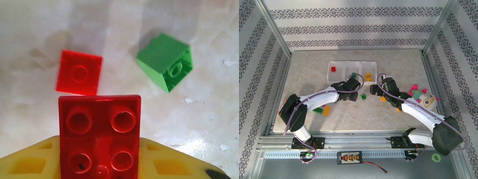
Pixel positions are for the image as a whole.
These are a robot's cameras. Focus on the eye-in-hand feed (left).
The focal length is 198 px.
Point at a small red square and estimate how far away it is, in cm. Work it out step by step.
Location: (79, 72)
Opposite edges: (59, 70), (99, 76)
Size in the image = √((99 − 59)² + (76 − 70)²) = 40 px
Actual size ≈ 3.1 cm
Distance from the camera = focal length × actual size / size in the image = 198 × 3.1 / 40 = 15.3 cm
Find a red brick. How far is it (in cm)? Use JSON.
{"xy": [99, 142], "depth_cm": 7.8}
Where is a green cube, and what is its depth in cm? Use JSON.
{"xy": [166, 61], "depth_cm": 14.8}
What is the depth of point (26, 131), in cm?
16.8
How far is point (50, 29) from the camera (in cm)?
17.1
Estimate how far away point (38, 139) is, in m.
0.169
